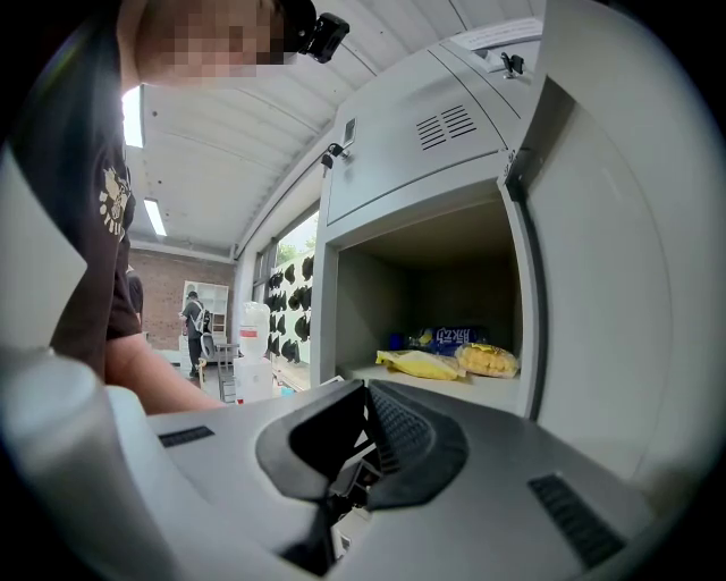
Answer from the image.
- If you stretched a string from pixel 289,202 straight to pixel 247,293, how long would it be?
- Straight line: 225 centimetres.
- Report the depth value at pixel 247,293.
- Close to 311 centimetres.
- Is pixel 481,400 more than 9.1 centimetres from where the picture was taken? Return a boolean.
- True
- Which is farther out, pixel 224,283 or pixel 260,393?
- Pixel 224,283, it's more distant.
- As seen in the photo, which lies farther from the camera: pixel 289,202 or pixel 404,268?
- Pixel 289,202 sits farther back.
